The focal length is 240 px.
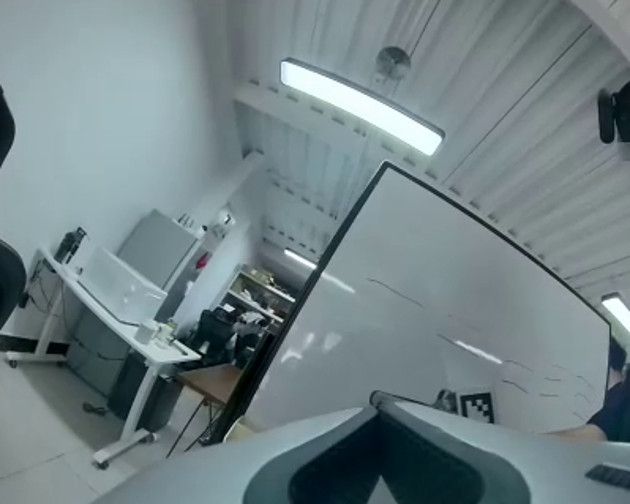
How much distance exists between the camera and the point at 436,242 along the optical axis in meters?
0.583

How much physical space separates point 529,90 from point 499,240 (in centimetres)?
140.3

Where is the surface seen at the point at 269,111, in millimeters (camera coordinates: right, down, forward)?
(-491, -1360, 2246)

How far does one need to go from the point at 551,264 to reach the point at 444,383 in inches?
109.36

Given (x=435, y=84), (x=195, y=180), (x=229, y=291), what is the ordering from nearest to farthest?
(x=435, y=84), (x=195, y=180), (x=229, y=291)

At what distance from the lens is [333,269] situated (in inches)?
21.12

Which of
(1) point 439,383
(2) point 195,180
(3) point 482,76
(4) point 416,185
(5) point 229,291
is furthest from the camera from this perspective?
(5) point 229,291

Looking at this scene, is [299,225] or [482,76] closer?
[482,76]

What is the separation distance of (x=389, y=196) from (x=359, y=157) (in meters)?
1.789

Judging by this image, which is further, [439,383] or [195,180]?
[195,180]

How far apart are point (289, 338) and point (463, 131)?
1994 millimetres

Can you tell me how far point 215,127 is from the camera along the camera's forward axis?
2455 mm

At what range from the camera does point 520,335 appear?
475 millimetres

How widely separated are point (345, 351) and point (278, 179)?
125.85 inches

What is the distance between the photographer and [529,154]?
1326 mm

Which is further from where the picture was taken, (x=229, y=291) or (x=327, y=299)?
(x=229, y=291)

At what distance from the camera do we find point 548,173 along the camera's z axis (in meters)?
1.305

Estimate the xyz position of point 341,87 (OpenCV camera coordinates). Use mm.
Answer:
(120, -1049, 1389)

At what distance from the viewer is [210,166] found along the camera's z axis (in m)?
2.741

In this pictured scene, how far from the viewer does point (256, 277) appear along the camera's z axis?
12.751ft

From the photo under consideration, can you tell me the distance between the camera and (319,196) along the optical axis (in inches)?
124.83

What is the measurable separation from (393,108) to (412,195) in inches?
38.88

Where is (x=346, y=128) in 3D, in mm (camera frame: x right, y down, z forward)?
(254, -1168, 2150)
